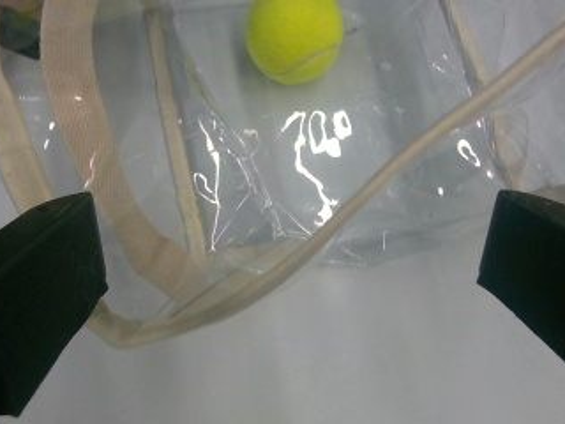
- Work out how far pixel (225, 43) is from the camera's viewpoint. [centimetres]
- Looking through the camera, pixel (225, 43) is about 30.2 centimetres away.
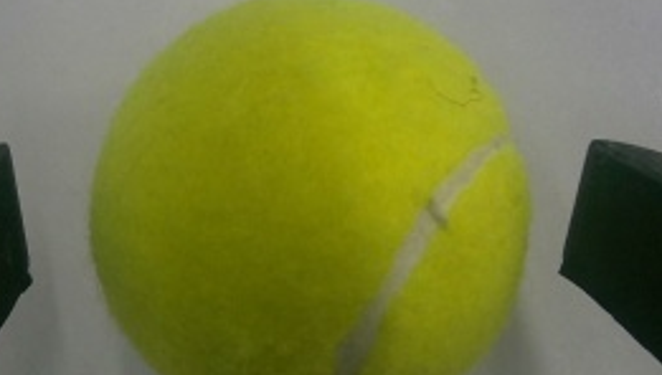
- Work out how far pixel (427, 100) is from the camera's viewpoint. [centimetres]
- Looking through the camera, pixel (427, 100) is about 6.5 centimetres away.
